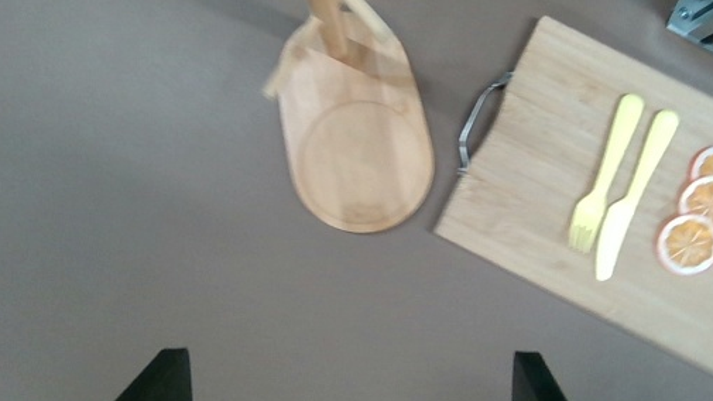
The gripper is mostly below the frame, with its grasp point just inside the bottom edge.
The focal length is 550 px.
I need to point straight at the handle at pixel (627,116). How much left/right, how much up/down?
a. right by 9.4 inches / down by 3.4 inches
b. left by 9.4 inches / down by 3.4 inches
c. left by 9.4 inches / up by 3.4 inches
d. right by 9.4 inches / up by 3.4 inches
d

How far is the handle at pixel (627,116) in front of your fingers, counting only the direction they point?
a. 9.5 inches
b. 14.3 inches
b

